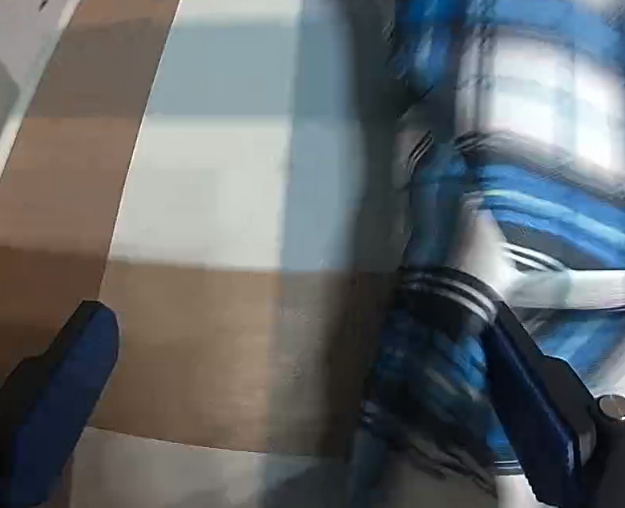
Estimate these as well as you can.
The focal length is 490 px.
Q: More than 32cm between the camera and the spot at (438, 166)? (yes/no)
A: No.
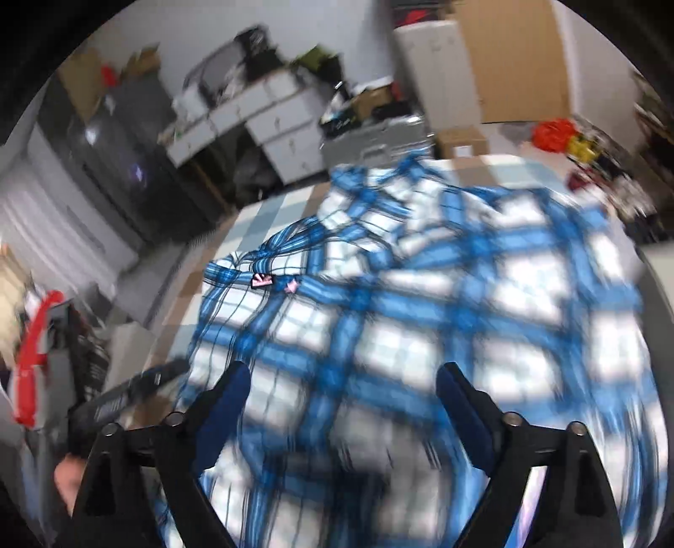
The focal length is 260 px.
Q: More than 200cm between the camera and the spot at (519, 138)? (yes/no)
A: No.
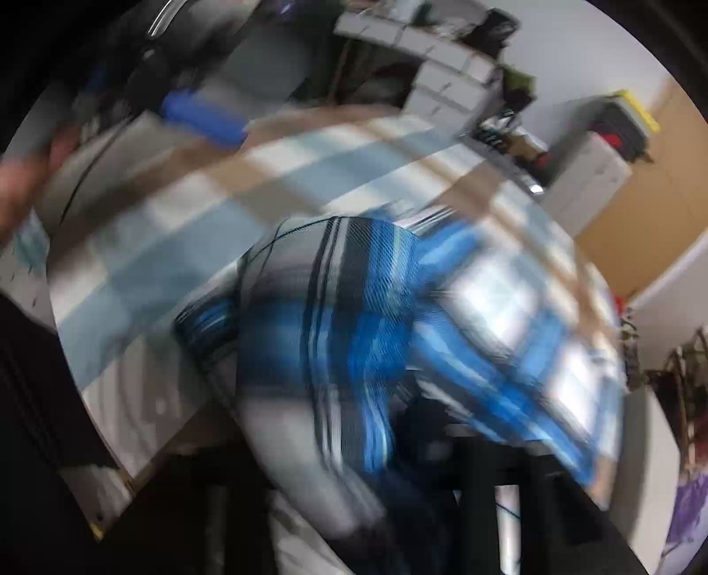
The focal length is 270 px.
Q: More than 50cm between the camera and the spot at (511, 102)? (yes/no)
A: Yes.
